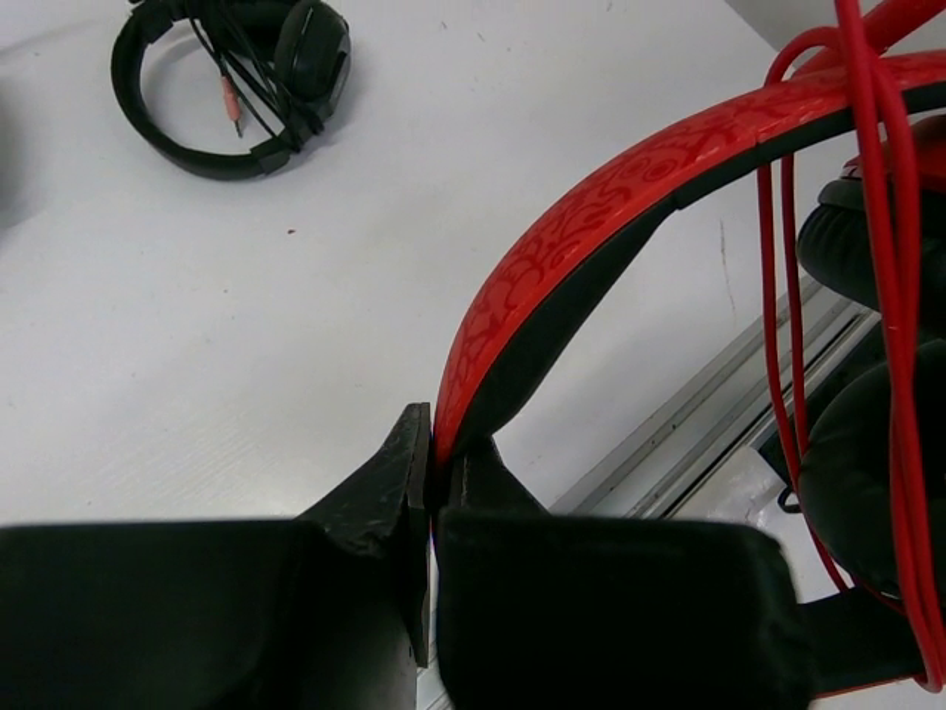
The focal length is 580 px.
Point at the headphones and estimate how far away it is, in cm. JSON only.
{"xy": [297, 43], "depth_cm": 43.5}
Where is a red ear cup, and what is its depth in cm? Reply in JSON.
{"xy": [846, 466], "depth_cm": 16.6}
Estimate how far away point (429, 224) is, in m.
0.48
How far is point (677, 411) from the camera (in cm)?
46.9
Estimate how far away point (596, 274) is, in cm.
10.4
